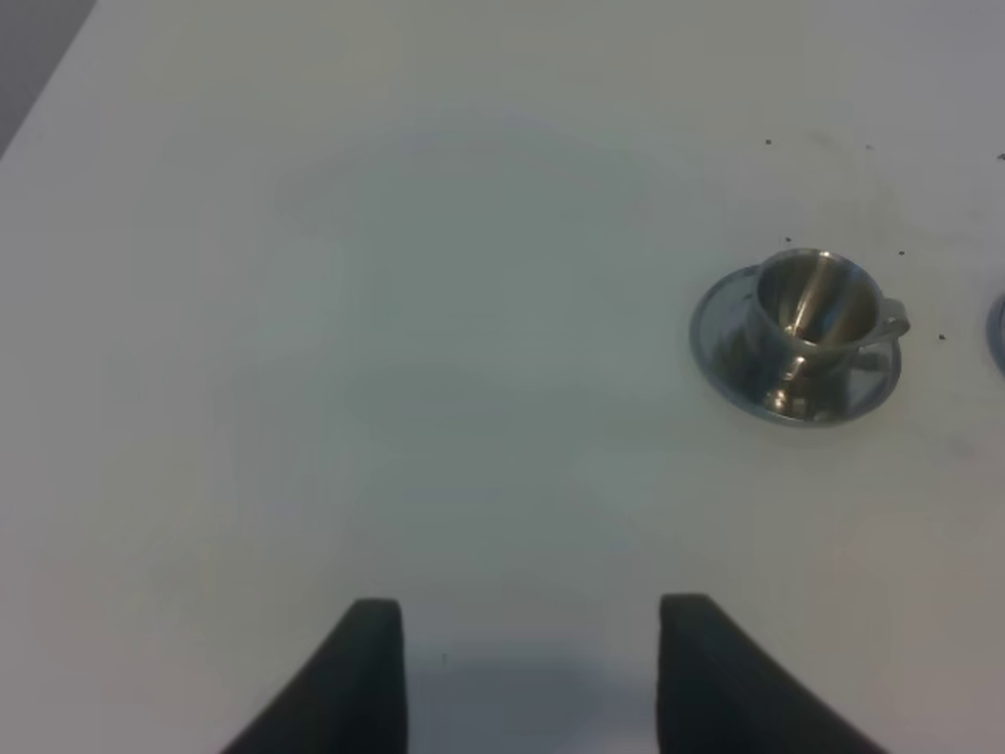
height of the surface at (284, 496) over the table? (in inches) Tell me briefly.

Its height is 0in.

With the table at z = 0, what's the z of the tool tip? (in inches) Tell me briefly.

The tips are 9in up.

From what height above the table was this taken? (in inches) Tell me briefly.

It's 13in up.

